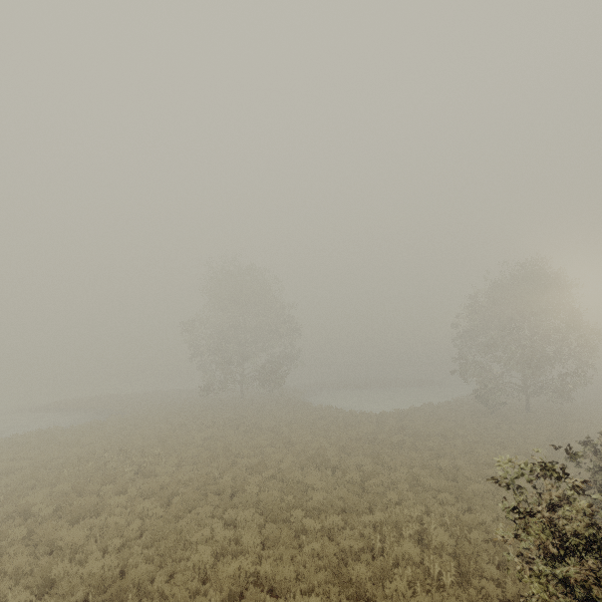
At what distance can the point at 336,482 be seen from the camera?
46.9 feet

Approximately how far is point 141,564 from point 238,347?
29.6 meters

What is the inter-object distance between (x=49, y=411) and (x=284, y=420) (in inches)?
1113

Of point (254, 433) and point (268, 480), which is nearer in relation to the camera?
point (268, 480)

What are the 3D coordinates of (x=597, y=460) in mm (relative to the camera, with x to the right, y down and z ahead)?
(9341, 5065, 10113)

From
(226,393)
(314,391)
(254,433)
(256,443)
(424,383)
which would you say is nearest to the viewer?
(256,443)

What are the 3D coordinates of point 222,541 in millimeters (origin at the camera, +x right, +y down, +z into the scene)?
(-2370, 7318, 9760)

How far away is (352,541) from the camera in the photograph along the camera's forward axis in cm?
923

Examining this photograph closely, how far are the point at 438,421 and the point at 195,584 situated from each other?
22.9m

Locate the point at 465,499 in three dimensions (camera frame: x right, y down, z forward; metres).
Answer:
(6.38, 7.73, 12.44)

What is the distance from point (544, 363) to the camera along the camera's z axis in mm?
30784

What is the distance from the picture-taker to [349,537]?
9.26 metres

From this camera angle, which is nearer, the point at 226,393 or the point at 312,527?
the point at 312,527

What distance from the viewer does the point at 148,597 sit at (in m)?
7.96

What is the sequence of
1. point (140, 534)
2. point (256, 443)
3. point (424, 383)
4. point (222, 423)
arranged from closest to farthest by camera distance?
point (140, 534), point (256, 443), point (222, 423), point (424, 383)

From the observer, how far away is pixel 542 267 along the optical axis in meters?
29.9

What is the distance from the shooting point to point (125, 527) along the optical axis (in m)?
10.6

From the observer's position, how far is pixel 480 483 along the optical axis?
13326 mm

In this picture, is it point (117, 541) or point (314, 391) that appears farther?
point (314, 391)

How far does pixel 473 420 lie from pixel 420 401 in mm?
17924
